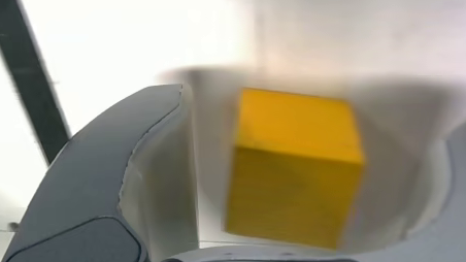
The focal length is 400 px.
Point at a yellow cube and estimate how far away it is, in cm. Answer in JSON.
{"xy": [296, 166], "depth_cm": 12.6}
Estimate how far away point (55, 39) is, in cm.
16.6
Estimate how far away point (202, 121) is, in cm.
17.2
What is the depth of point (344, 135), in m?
0.134
